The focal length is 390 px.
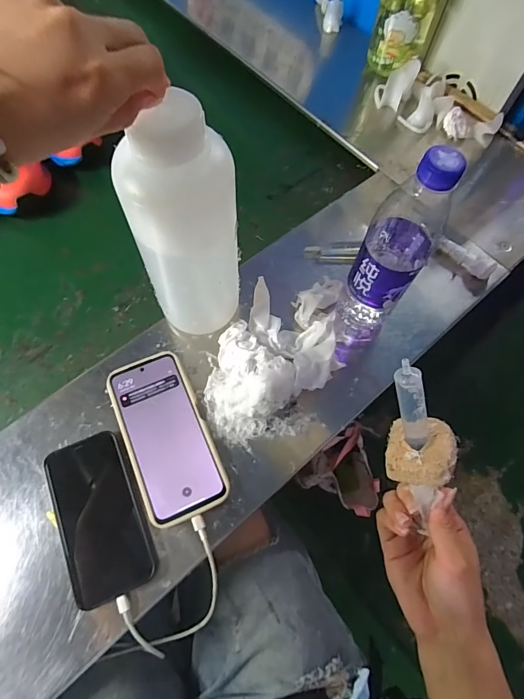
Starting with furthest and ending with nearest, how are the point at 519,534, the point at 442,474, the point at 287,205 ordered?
the point at 519,534
the point at 287,205
the point at 442,474

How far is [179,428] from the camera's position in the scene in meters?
0.413

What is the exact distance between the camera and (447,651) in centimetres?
30.0

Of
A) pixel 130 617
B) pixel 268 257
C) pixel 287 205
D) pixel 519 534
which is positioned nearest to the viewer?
pixel 130 617

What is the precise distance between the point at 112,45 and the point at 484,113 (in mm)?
652

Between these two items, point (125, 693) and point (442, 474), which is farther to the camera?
point (125, 693)

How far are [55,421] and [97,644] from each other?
211 millimetres

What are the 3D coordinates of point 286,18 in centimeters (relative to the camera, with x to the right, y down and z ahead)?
(5.1, -69.5, 82.8)

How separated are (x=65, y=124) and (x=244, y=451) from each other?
322 mm

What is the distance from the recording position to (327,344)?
44.0 centimetres

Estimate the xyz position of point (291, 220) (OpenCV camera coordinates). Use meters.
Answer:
(0.045, -0.195, 0.595)

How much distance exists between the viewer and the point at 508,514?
3.588 ft

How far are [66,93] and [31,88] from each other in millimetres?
14

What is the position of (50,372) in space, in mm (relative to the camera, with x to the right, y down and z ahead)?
(-256, 27, 475)

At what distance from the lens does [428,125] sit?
61.5cm

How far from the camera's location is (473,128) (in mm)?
611

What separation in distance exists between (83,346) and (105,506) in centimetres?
20.4

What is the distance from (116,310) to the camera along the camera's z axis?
1.681ft

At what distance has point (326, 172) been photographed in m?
0.630

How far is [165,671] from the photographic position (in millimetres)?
419

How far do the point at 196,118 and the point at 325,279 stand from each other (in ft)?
0.897

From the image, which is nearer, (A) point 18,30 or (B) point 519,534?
(A) point 18,30

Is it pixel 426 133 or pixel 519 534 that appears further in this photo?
pixel 519 534
